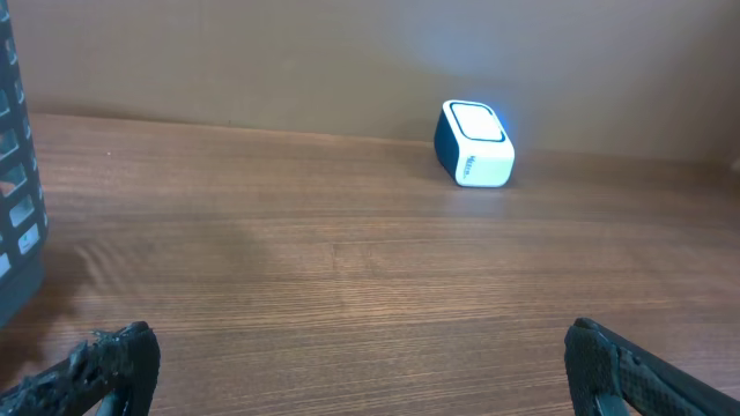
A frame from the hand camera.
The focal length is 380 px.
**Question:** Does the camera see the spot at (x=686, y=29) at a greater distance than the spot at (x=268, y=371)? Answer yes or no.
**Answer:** Yes.

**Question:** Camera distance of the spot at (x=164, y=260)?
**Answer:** 324 mm.

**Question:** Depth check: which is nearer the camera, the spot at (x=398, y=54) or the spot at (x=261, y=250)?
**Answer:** The spot at (x=261, y=250).

